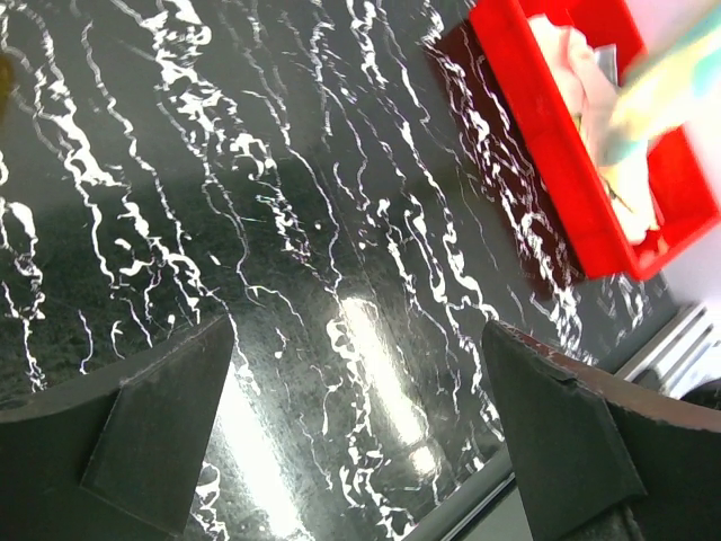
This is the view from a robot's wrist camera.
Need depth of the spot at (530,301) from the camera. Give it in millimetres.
~536mm
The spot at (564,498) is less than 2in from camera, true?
nope
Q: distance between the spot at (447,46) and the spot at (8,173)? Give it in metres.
~0.504m
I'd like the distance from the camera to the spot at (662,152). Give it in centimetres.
~70.1cm
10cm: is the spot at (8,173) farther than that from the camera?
yep
